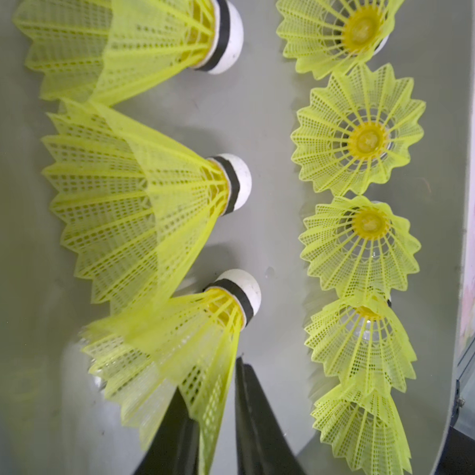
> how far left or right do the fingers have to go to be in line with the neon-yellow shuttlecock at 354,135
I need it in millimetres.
right 87
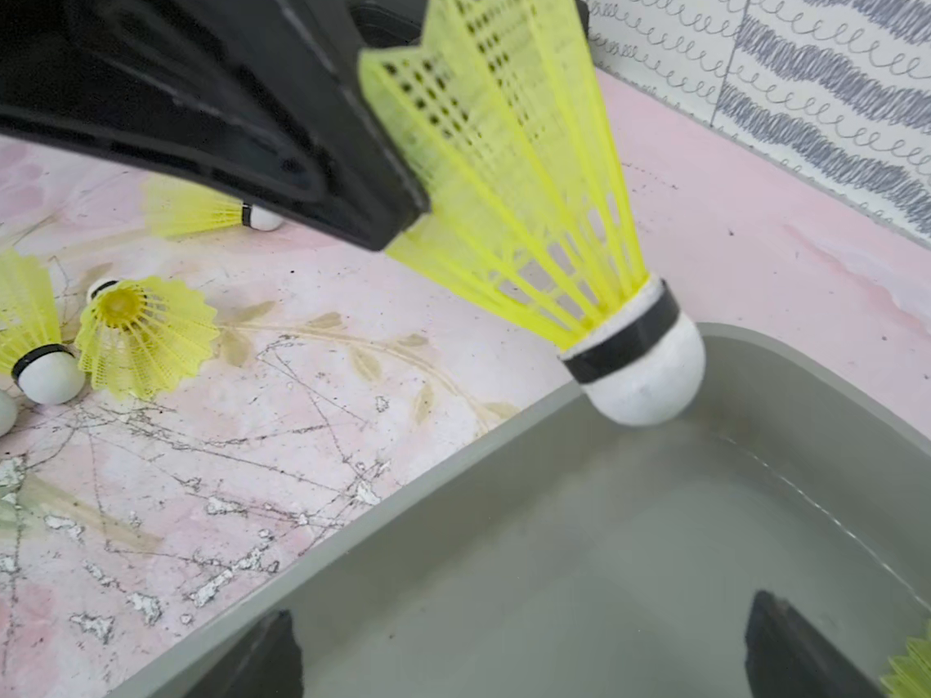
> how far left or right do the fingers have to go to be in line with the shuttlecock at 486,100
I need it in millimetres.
left 6
